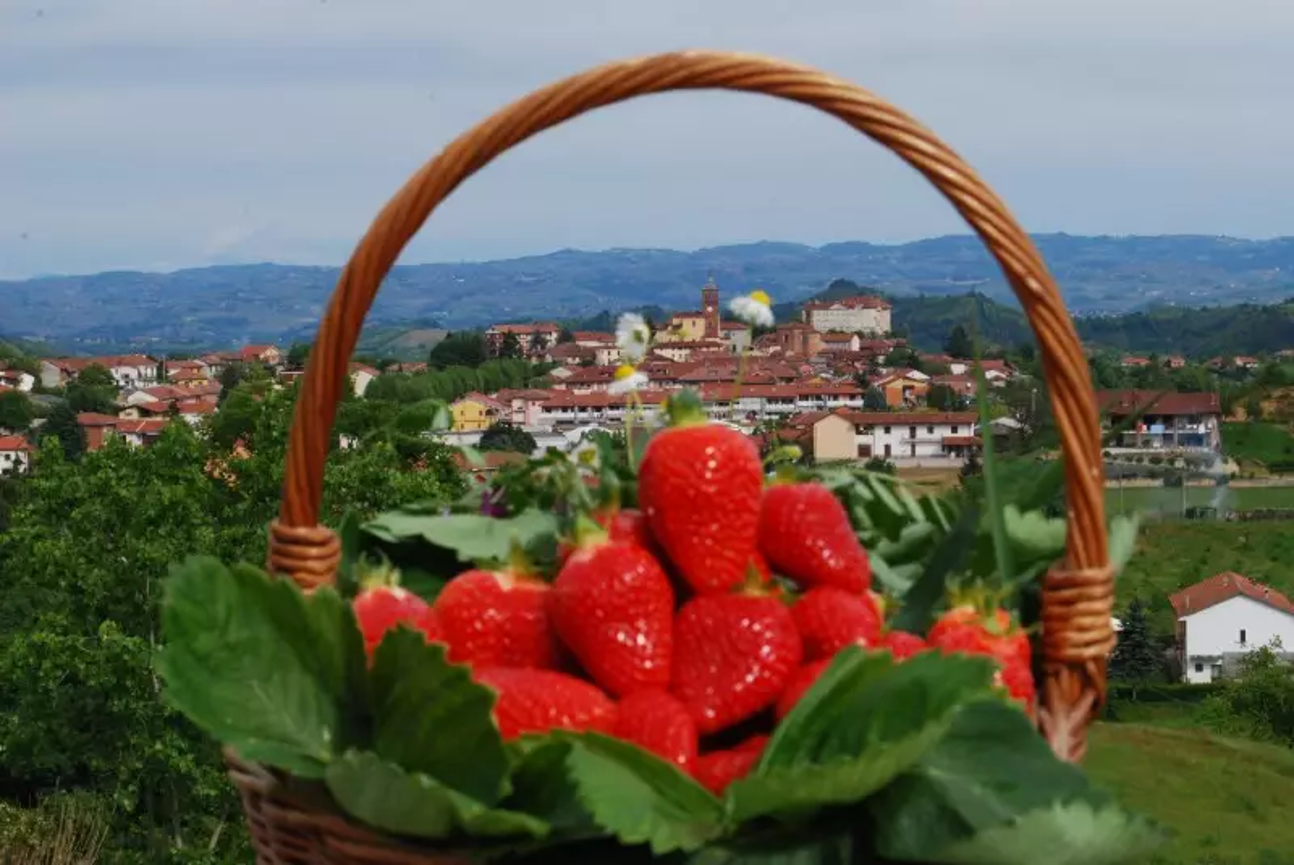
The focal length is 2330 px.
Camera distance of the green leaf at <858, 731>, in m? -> 0.548 m.
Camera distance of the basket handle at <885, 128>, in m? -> 0.637 m.
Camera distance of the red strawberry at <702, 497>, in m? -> 0.606 m.
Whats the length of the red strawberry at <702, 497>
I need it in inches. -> 2.1 in or so.
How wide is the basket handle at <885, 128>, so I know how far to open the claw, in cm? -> Probably around 20.6 cm.
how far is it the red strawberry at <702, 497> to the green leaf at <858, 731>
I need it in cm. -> It comes to 8.7 cm.
